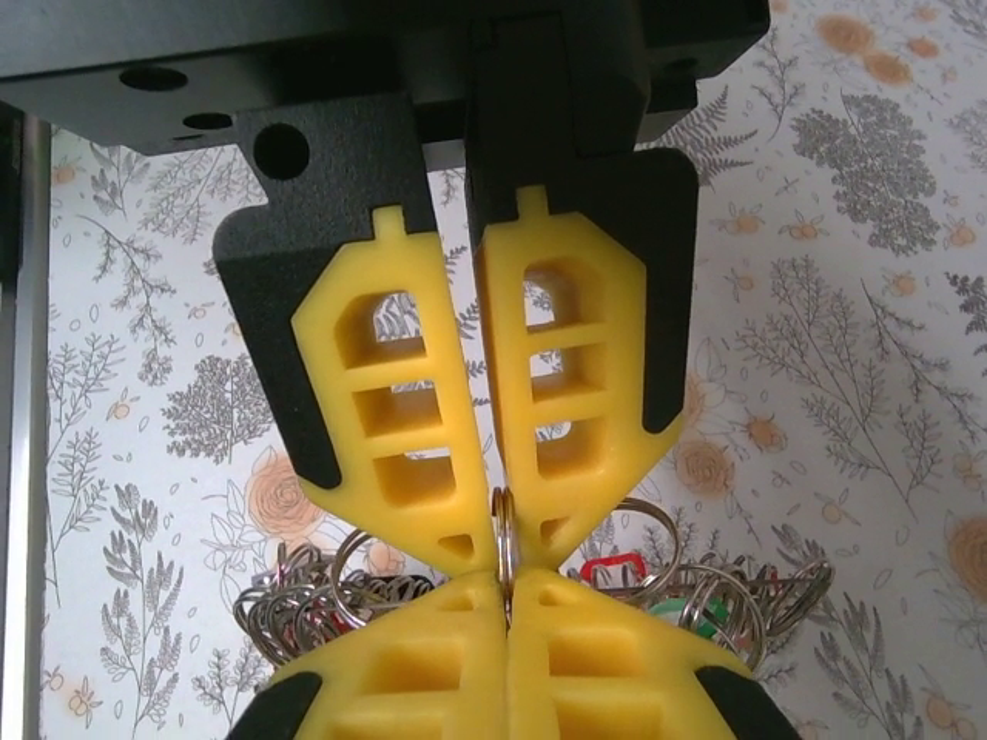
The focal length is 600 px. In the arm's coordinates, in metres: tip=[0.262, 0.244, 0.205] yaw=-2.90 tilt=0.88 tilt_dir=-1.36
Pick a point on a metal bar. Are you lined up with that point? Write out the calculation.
Metal bar: pixel (25, 296)
Where the gripper would land if lowered straight down: (483, 632)
Gap right in the picture ≈ -0.255 m
Gap up in the picture ≈ 0.174 m
Picture right, in the arm's axes = (cos(yaw), sin(yaw)) = (cos(-2.90), sin(-2.90)) = (-0.971, -0.239)
Picture up, in the arm's axes = (-sin(yaw), cos(yaw)) = (0.239, -0.971)
Move = gap right × picture right + gap up × picture up = -0.255 × (-0.971, -0.239) + 0.174 × (0.239, -0.971) = (0.289, -0.108) m
Goal = tip + move = (0.262, 0.244) + (0.289, -0.108) = (0.551, 0.136) m
Length of the move = √(0.289² + (-0.108)²) = 0.309 m
Lined up (within 0.02 m)? 0.309 ≥ 0.02, so no
